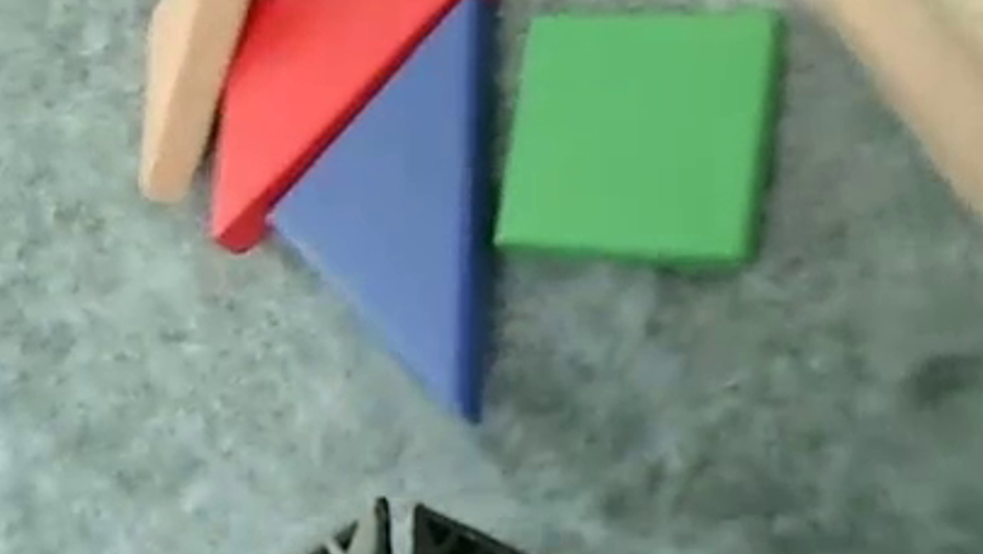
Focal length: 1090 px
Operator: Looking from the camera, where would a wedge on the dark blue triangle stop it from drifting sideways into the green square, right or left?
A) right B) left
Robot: A) right
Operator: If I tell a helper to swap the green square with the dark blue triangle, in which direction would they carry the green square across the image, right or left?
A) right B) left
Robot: B) left
